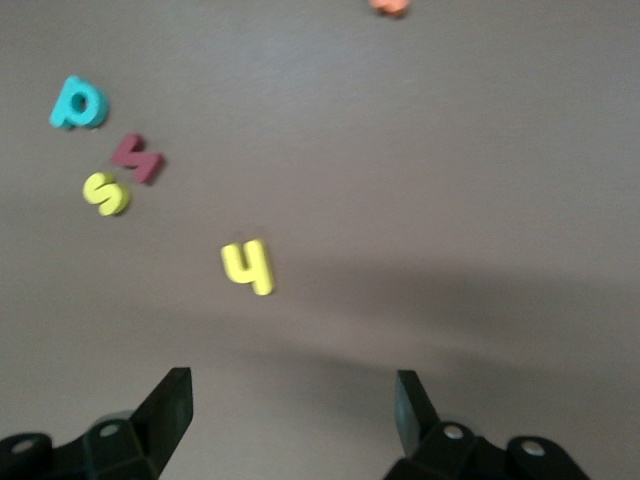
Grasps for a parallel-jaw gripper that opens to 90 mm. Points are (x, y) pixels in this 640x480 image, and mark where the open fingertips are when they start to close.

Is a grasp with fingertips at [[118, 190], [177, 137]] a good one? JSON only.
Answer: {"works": false, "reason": "blocked"}

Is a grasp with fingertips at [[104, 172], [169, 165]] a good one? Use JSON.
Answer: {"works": false, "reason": "blocked"}

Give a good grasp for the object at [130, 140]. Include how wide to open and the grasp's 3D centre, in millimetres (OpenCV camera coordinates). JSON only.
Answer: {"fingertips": [[111, 133], [171, 182]], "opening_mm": 47, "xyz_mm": [-109, -50, 232]}

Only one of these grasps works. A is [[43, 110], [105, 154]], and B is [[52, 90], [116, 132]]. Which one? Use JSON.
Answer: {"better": "B", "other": "slips"}

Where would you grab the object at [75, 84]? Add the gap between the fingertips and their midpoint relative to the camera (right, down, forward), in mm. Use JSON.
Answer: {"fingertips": [[52, 88], [116, 133]], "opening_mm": 48, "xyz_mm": [-144, -79, 231]}

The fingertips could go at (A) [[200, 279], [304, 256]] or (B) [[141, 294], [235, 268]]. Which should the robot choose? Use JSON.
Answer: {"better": "A", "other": "finger_hits_object"}

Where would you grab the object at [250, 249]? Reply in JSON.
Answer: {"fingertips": [[216, 273], [286, 260]]}

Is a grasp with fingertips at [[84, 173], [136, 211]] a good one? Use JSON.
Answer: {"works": true}

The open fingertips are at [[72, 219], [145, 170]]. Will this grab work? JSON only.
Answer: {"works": false, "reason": "blocked"}

